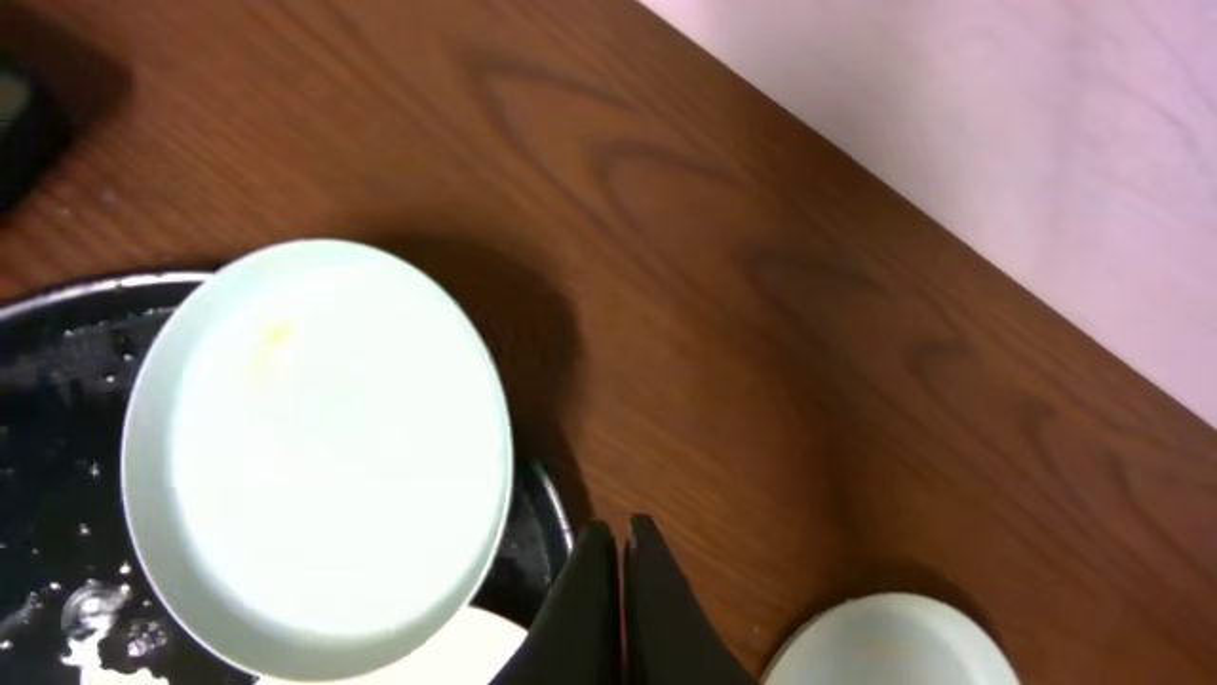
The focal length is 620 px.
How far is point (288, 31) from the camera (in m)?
0.34
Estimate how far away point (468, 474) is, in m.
0.30
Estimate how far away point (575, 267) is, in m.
0.36
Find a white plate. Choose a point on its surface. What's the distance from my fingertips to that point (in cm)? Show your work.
Where the fingertips would meet: at (601, 566), depth ≈ 9.5 cm
White plate: at (318, 430), depth ≈ 30.3 cm
Ahead = object depth − fingertip depth = 30.3 − 9.5 = 20.8 cm
Right of the fingertips ≈ -14.0 cm
Down from the fingertips ≈ 1.0 cm
Distance = √(ahead² + right² + down²) = √(20.8² + (-14.0)² + 1.0²) = 25.1 cm
